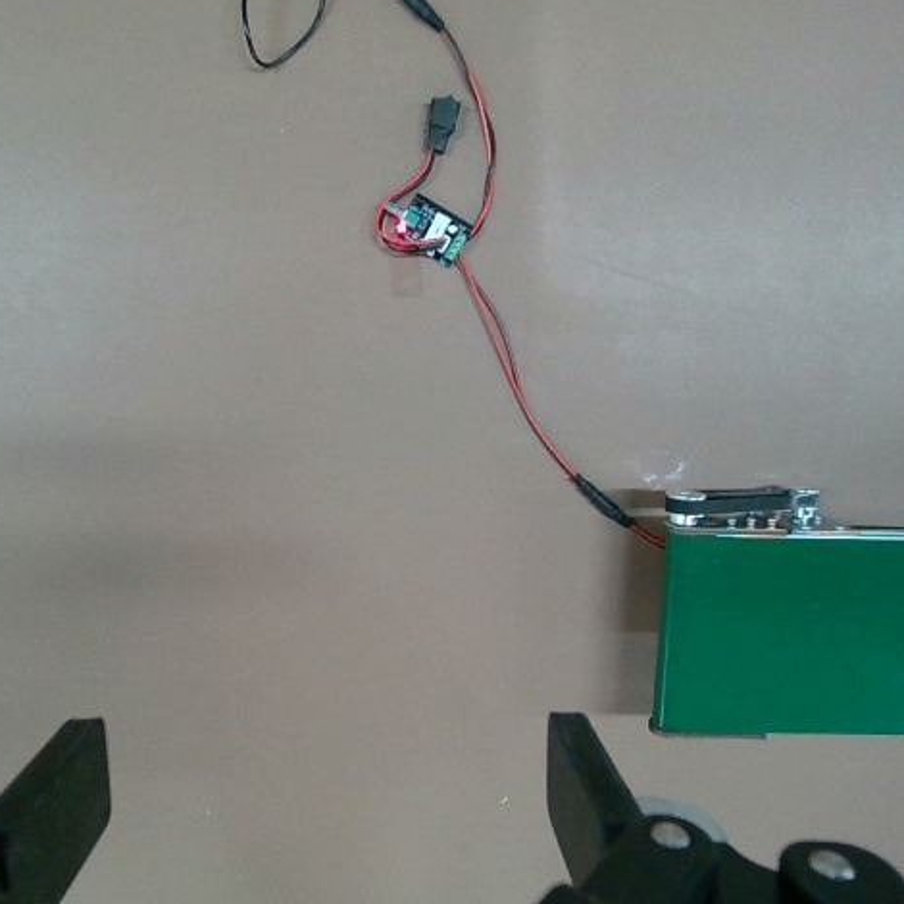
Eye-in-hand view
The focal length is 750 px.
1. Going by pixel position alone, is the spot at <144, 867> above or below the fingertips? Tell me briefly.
In the photo, the spot at <144, 867> is below the fingertips.
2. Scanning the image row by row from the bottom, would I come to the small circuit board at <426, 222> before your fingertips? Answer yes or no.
No.
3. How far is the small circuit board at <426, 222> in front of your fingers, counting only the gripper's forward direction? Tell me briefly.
The small circuit board at <426, 222> is 40.2 cm ahead.
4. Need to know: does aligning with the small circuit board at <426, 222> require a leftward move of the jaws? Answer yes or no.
No
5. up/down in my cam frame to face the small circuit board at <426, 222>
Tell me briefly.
I'd say up.
